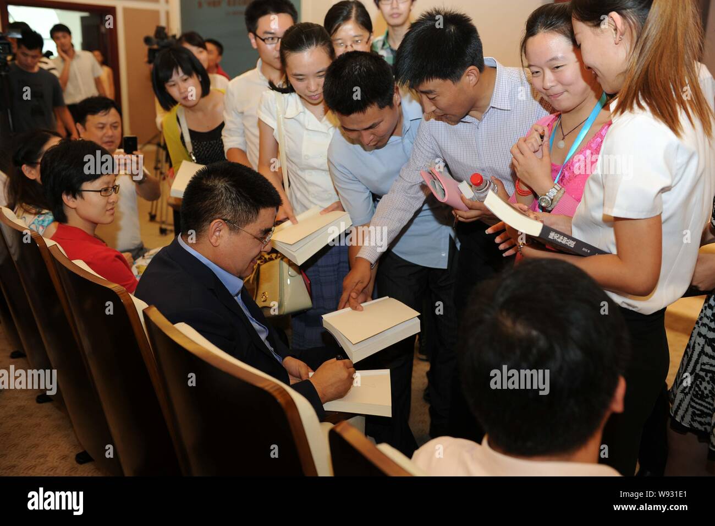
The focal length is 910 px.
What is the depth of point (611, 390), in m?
1.727
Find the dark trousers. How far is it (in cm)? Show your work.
Location: (467, 277)
Endpoints: (459, 435), (478, 221)
Size in the image = sqrt((478 - 459)**2 + (435 - 221)**2) = 215 px
Physical size ~ 70.7 cm
Distance = focal length * physical size / size in the image = 910 * 70.7 / 215 = 299.2 cm
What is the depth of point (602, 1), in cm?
213.5
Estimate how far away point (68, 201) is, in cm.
318.9
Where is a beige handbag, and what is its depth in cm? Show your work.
Location: (278, 286)
Endpoints: (258, 258), (299, 311)
Size in the image = sqrt((299 - 258)**2 + (311 - 258)**2) = 67 px
Physical size ~ 24.0 cm
Distance = focal length * physical size / size in the image = 910 * 24.0 / 67 = 326.0 cm
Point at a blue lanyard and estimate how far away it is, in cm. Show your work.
Location: (579, 134)
Endpoints: (553, 182), (605, 92)
Size in the image = sqrt((605 - 553)**2 + (182 - 92)**2) = 104 px
Physical size ~ 27.9 cm
Distance = focal length * physical size / size in the image = 910 * 27.9 / 104 = 244.1 cm
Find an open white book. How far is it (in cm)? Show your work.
Location: (537, 227)
Endpoints: (484, 200), (604, 253)
Size in the image = sqrt((604 - 484)**2 + (253 - 200)**2) = 131 px
Physical size ~ 31.7 cm
Distance = focal length * physical size / size in the image = 910 * 31.7 / 131 = 220.2 cm
